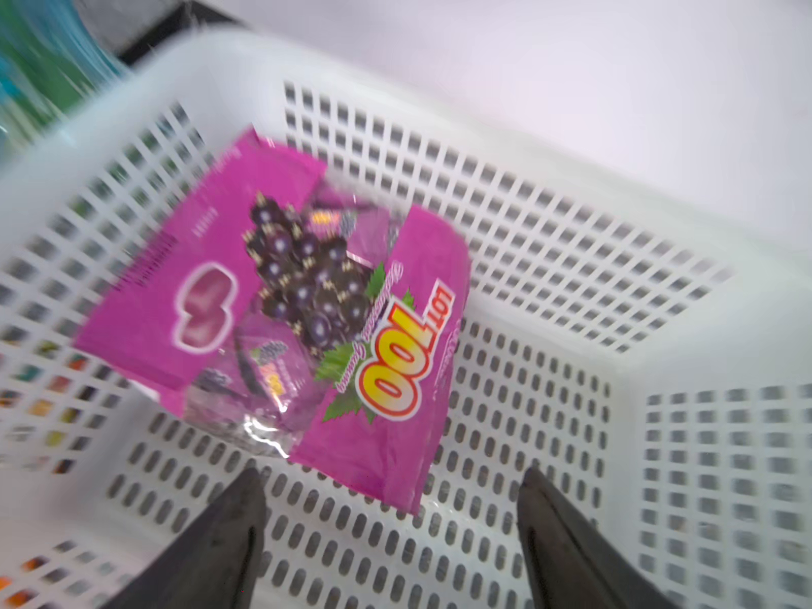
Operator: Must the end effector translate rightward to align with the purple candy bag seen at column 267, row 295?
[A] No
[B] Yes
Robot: [A]
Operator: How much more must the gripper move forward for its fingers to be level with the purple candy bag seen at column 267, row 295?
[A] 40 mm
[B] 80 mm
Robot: [B]
